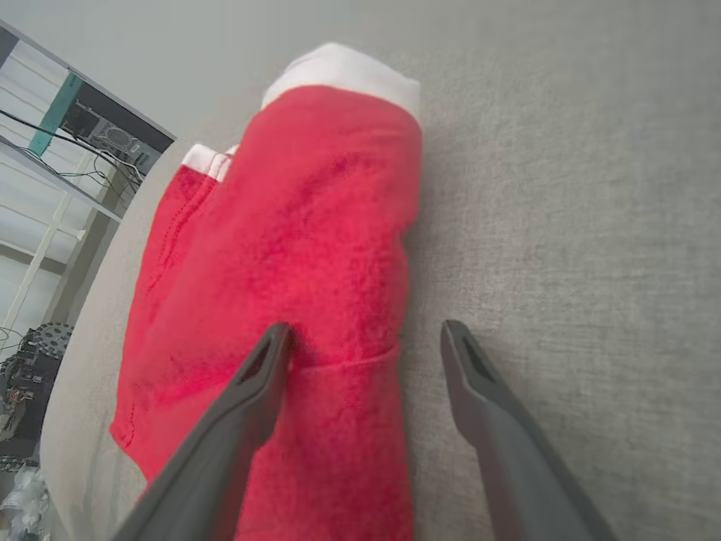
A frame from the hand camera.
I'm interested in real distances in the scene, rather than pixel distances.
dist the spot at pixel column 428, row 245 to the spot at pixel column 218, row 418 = 106 millimeters
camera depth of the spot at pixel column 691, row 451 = 82 millimeters
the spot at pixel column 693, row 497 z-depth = 79 millimeters
